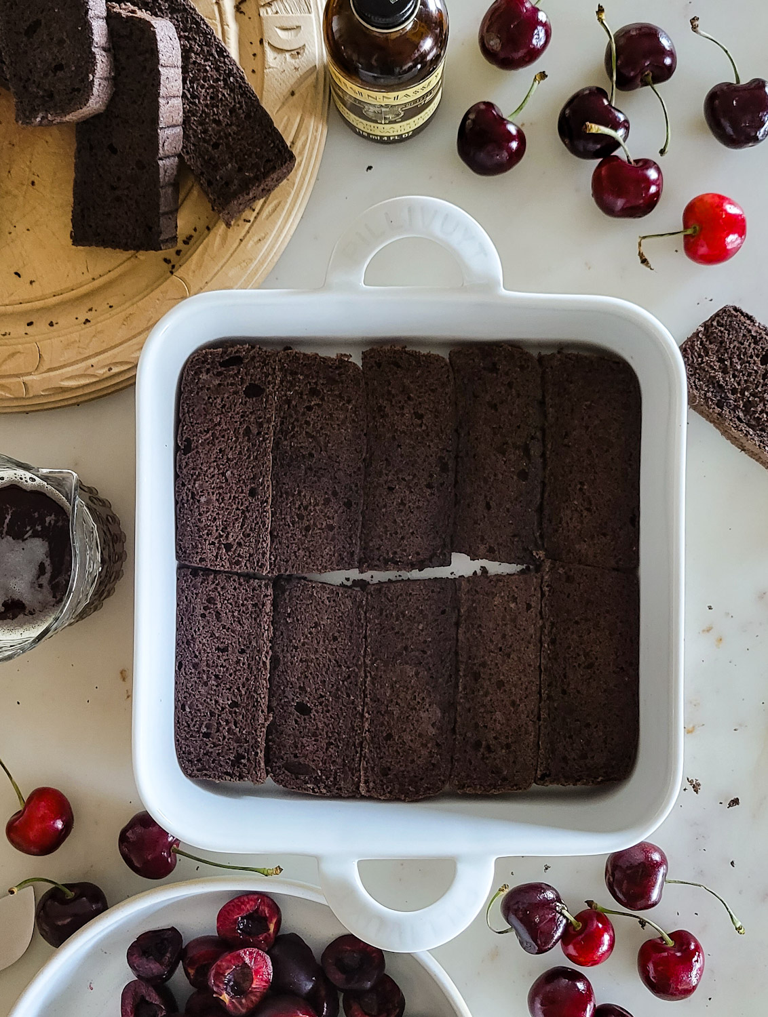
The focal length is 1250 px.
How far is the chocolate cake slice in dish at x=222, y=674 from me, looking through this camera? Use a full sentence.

From the viewpoint of this photo, the chocolate cake slice in dish at x=222, y=674 is 49.3 cm away.

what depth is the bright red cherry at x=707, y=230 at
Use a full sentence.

The distance between the lens and the bright red cherry at x=707, y=230 is 49.6 cm.

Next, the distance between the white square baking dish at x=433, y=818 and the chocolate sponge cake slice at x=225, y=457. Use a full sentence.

The estimated distance from the chocolate sponge cake slice at x=225, y=457 to the white square baking dish at x=433, y=818 is 16.1 cm.

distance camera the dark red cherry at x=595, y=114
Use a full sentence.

Seen from the camera, the dark red cherry at x=595, y=114 lies at a depth of 49.1 cm.

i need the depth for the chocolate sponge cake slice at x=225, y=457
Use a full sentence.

The range from the camera to the chocolate sponge cake slice at x=225, y=457 is 48.9 cm.

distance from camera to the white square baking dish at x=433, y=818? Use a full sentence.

The distance from the camera to the white square baking dish at x=433, y=818 is 48.2 cm.

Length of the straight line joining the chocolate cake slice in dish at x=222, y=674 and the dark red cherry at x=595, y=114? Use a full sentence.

The vector from the chocolate cake slice in dish at x=222, y=674 to the dark red cherry at x=595, y=114 has a length of 26.5 cm.

